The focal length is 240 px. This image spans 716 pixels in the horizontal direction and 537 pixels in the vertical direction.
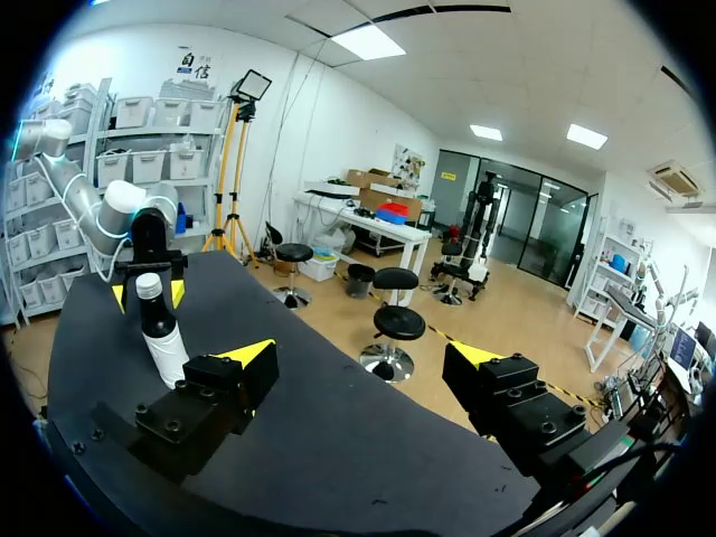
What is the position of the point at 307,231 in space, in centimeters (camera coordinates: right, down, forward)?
(-74.0, -43.5, 302.0)

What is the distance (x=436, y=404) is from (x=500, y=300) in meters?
2.213

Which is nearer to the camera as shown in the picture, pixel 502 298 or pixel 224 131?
pixel 224 131

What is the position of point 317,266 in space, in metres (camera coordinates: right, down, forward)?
(-0.481, 0.028, 2.425)

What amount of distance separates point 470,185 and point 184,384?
18.369 ft

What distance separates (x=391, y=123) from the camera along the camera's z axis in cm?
356.1

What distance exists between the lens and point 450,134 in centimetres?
432.6

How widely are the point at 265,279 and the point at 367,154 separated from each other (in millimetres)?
2463

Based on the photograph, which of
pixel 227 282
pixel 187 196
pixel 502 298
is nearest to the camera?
pixel 227 282

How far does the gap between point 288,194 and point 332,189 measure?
0.740 meters

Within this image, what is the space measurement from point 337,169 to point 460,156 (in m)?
3.299

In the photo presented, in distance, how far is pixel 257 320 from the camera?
499mm

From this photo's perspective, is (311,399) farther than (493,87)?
No

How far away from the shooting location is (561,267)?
11.887ft

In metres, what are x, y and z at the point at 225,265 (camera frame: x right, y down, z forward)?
(-0.474, 0.005, 0.712)

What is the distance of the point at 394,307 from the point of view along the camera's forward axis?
149.7cm

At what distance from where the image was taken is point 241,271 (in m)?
0.701

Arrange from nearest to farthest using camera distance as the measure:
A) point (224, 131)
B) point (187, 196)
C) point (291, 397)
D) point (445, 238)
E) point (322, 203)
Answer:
point (291, 397)
point (224, 131)
point (187, 196)
point (322, 203)
point (445, 238)

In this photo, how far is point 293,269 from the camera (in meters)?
2.021

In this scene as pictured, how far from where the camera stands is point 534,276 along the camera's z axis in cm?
416.0

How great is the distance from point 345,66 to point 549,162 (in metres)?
4.083

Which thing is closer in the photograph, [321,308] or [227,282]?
[227,282]

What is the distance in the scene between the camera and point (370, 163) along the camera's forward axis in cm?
358.2
